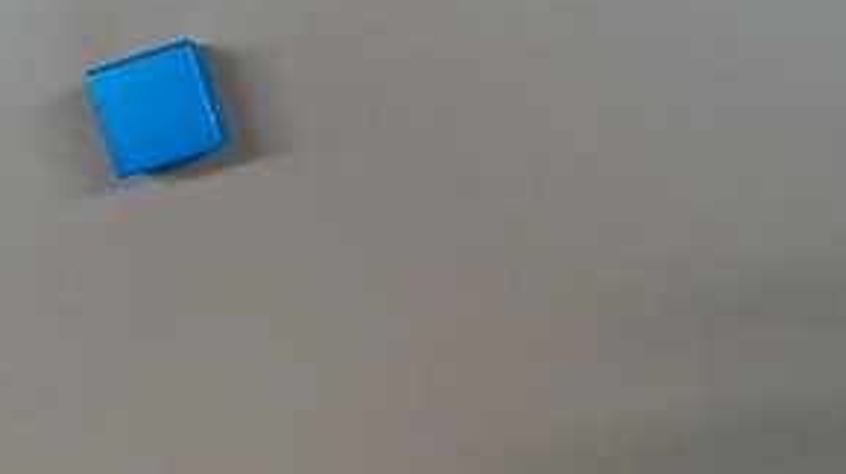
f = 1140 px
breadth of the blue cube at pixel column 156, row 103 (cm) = 5.2
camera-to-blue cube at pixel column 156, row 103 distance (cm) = 49.5
